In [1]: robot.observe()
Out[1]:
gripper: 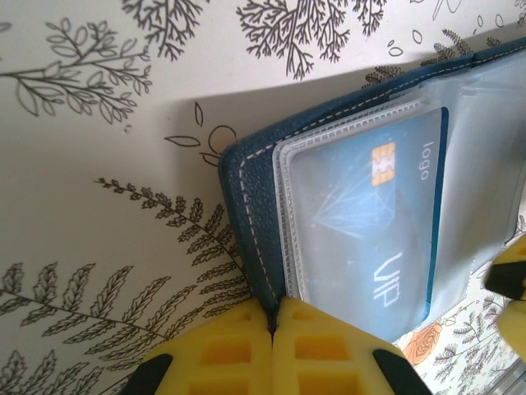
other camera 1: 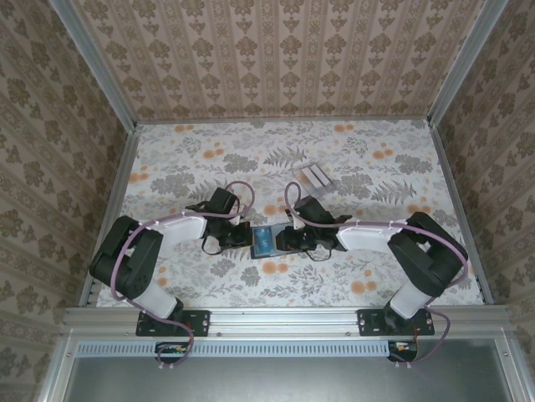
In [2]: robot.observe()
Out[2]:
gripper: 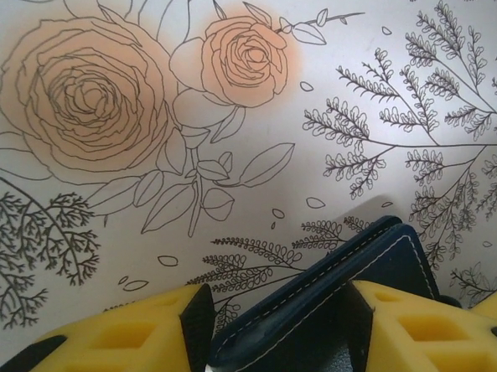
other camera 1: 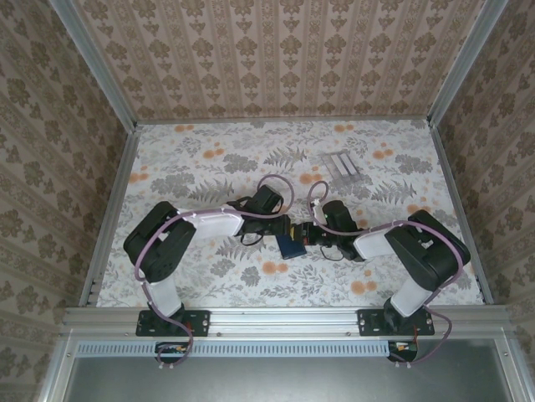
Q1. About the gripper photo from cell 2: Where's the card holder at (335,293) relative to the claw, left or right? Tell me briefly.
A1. Confirmed: right.

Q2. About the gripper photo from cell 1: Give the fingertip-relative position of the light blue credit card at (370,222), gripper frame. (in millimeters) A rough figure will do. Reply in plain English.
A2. Roughly 28 millimeters to the right, 25 millimeters up and 11 millimeters forward.

